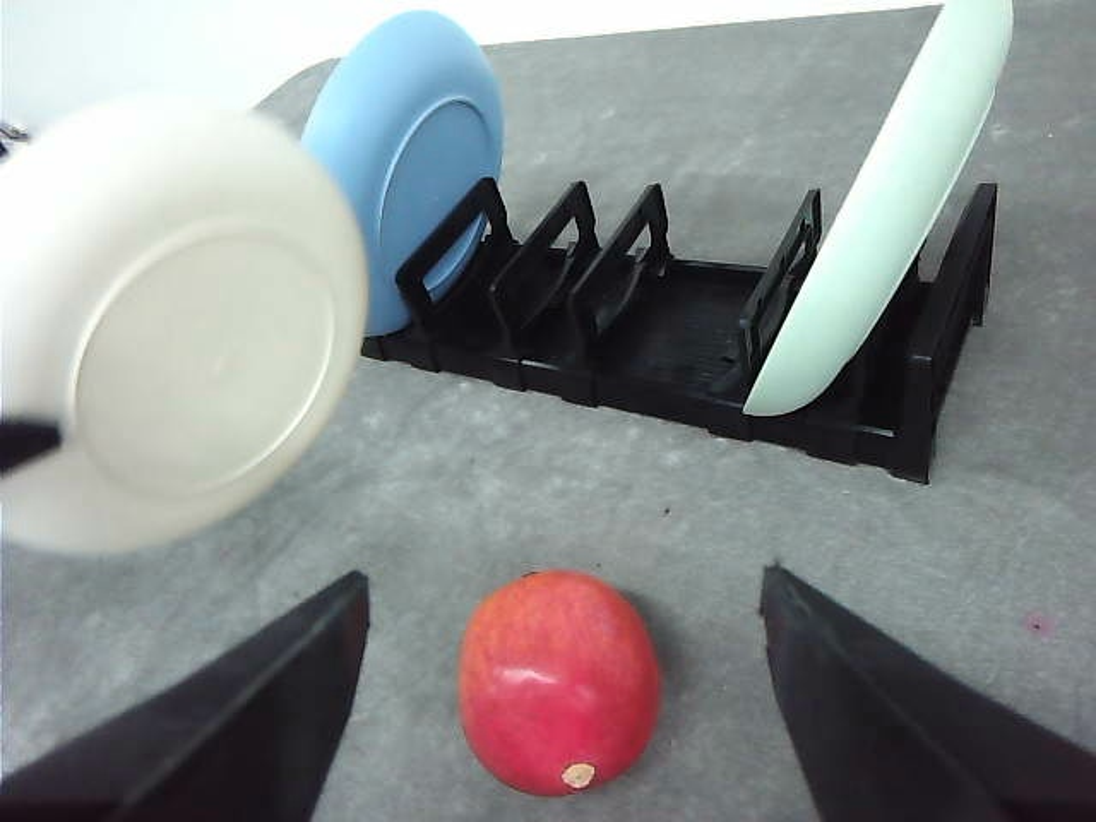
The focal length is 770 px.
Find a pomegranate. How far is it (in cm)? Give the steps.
Position in the image: (560, 680)
Endpoints: (459, 683), (660, 683)
Span in the image = 660 - 459 = 201 px
Real span ≈ 7.4 cm
Distance from the camera = focal length * real span / span in the image = 770 * 7.4 / 201 = 28.3 cm
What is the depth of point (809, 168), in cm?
52.4
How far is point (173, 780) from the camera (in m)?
0.072
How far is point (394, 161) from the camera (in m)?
0.413
